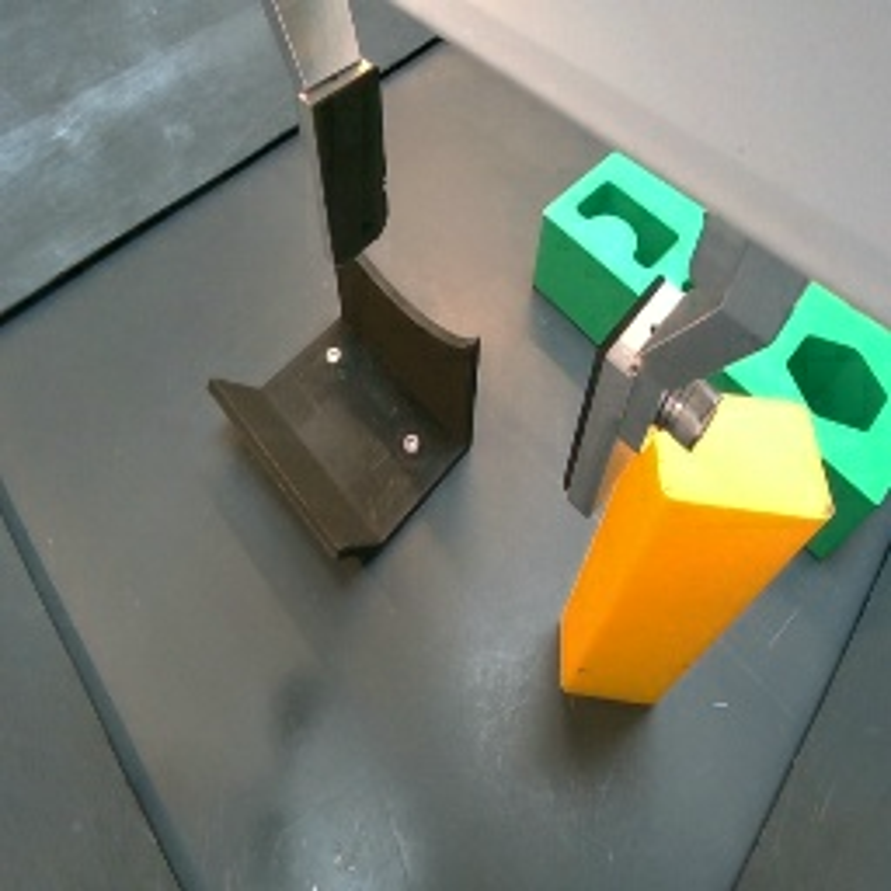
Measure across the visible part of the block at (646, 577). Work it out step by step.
Actual span ≈ 15.2 cm
Edge pixels: (560, 672), (802, 407)
Apparent span = √((802 − 560)² + (672 − 407)²) = 359 px
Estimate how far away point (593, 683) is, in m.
0.268
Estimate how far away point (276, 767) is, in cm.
26.5
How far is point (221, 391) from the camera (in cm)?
31.6
